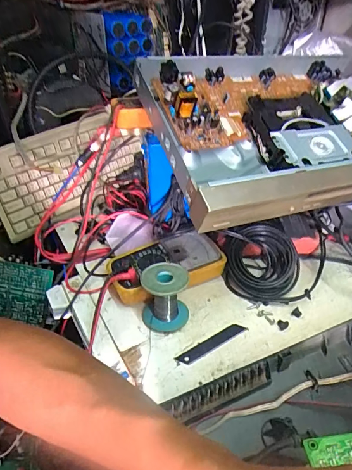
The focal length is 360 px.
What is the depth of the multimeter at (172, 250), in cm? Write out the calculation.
Endpoints: (113, 287), (219, 248)
Actual size ≈ 16.8 cm
Size in the image = √((219 - 113)² + (287 - 248)²) = 113 px
Distance from the camera = focal length · actual size / size in the image = 360 · 16.8 / 113 = 53.5 cm
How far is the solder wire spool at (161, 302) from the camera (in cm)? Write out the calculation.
Endpoints: (165, 262), (165, 333)
Actual size ≈ 9.4 cm
Size in the image = 333 - 262 = 71 px
Distance from the camera = focal length · actual size / size in the image = 360 · 9.4 / 71 = 47.7 cm
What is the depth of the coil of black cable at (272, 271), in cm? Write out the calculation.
Endpoints: (263, 222), (263, 303)
Actual size ≈ 12.2 cm
Size in the image = 303 - 222 = 81 px
Distance from the camera = focal length · actual size / size in the image = 360 · 12.2 / 81 = 54.2 cm
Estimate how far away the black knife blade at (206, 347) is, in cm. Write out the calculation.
Endpoints: (179, 363), (241, 325)
Actual size ≈ 9.3 cm
Size in the image = √((241 - 179)² + (363 - 325)²) = 73 px
Distance from the camera = focal length · actual size / size in the image = 360 · 9.3 / 73 = 45.9 cm
